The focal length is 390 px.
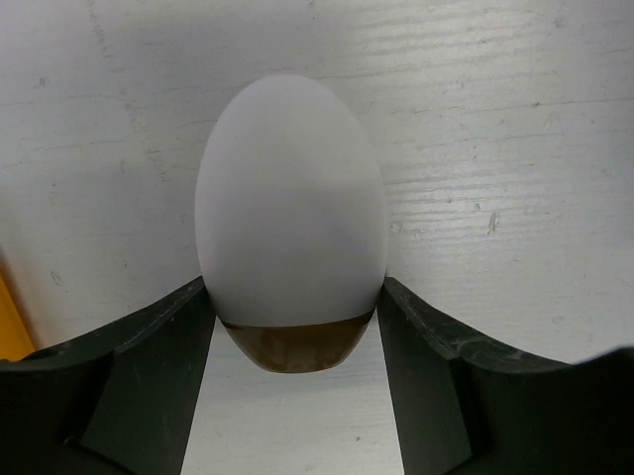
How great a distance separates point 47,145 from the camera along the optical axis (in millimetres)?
131

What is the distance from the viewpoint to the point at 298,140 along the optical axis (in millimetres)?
124

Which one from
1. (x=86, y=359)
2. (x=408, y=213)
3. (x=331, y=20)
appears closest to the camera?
(x=86, y=359)

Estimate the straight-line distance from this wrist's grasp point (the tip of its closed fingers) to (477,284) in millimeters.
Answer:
71

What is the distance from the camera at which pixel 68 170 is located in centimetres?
13.4

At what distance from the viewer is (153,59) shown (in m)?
0.120

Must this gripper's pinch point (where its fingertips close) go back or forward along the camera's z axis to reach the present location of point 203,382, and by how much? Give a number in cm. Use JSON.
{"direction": "forward", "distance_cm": 2.2}

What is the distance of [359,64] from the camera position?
12.0 cm

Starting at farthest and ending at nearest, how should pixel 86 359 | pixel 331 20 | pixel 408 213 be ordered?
pixel 408 213 → pixel 331 20 → pixel 86 359

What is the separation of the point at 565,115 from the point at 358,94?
0.068m

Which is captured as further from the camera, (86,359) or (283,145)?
(283,145)

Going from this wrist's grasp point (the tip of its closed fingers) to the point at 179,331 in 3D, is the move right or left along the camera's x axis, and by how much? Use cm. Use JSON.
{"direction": "left", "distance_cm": 3.1}

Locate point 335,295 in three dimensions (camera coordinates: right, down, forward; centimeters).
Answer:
(0.9, 1.9, 13.7)

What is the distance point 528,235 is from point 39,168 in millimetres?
176

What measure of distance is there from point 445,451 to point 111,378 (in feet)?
0.217

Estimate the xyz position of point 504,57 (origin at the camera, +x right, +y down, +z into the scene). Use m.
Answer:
(0.060, -0.057, 0.119)

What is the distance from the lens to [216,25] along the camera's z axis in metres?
0.116

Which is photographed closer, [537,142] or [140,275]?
[537,142]

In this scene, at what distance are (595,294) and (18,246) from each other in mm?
224

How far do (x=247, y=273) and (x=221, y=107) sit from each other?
56 millimetres

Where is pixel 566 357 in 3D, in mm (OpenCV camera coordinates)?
(109, 49, 163)

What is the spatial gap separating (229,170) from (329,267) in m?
0.047

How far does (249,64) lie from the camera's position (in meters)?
0.120

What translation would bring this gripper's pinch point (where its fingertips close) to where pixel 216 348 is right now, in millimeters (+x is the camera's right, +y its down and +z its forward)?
(-34, 29, 15)

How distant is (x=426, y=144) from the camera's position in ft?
0.424

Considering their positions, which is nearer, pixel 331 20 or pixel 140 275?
pixel 331 20

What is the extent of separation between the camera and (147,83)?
12.3cm
